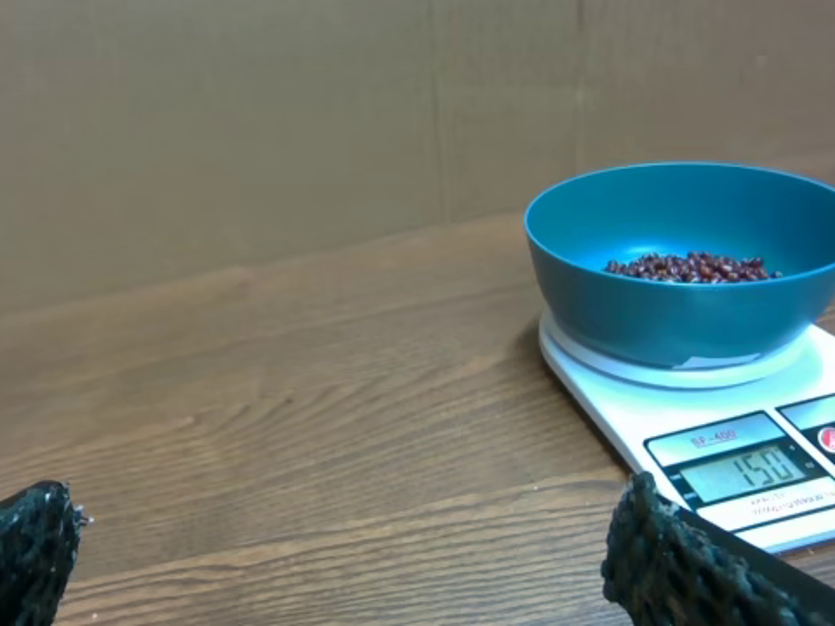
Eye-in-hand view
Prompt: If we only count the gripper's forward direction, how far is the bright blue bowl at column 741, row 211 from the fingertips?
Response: Counting only the direction the gripper points, the bright blue bowl at column 741, row 211 is ahead of the jaw tips by 28.0 centimeters.

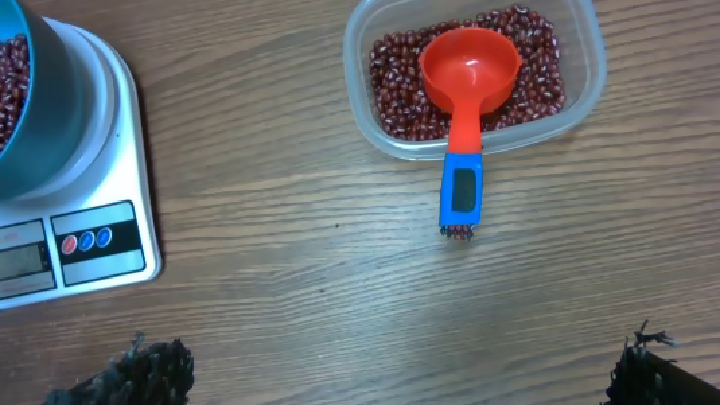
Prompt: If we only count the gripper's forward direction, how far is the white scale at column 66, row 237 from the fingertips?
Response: Counting only the direction the gripper points, the white scale at column 66, row 237 is ahead of the jaw tips by 22.0 centimeters.

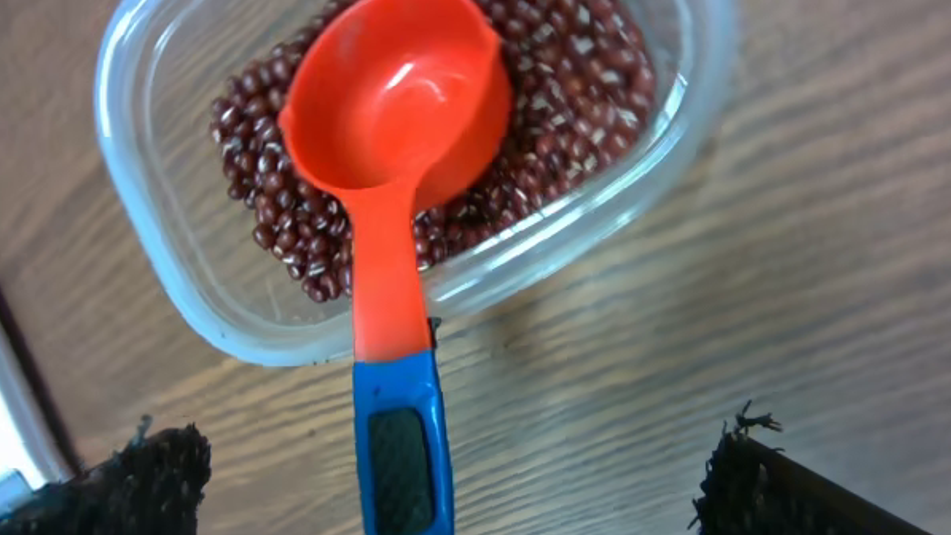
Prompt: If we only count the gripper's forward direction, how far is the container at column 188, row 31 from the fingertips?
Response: Counting only the direction the gripper points, the container at column 188, row 31 is ahead of the jaw tips by 9.2 centimeters.

